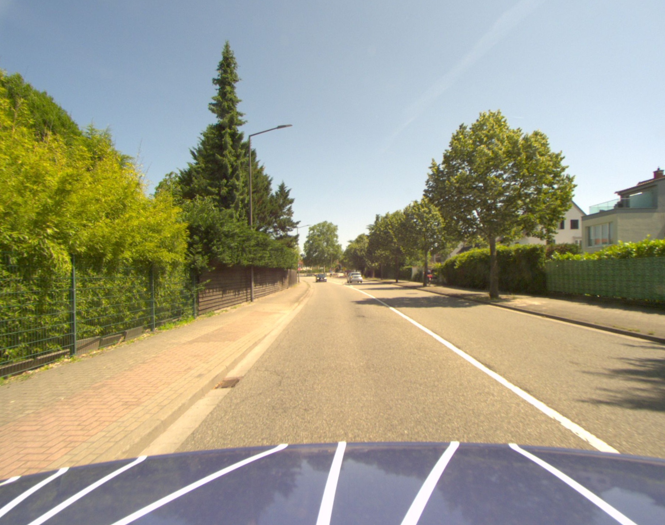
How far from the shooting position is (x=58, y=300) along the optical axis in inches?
234

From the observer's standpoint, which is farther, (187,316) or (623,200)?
(623,200)

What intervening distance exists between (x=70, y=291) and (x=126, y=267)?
5.59 ft

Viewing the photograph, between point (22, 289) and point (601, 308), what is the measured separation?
53.3 ft

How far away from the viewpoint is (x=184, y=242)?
10.1m

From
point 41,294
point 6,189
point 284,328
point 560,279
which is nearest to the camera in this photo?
point 6,189

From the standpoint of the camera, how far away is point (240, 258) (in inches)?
536

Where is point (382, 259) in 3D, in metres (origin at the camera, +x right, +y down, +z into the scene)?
(7.60, -0.43, 49.82)

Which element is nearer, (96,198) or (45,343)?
(45,343)

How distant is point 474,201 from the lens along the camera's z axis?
13.6 m

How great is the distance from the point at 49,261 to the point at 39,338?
4.28ft

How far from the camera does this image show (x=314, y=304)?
17012mm

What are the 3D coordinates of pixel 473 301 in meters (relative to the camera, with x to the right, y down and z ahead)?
(6.58, 1.83, 15.27)

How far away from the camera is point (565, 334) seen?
311 inches

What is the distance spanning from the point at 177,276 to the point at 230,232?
7.57ft

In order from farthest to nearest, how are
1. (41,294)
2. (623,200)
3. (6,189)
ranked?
1. (623,200)
2. (41,294)
3. (6,189)

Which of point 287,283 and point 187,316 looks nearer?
point 187,316

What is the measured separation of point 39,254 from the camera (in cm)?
533

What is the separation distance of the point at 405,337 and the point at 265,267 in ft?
38.5

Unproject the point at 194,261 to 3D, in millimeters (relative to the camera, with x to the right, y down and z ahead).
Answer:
(-4370, -19, 10743)

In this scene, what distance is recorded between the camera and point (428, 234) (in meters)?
26.3

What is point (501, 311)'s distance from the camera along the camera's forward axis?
40.5 ft

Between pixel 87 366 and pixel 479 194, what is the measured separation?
14179 mm
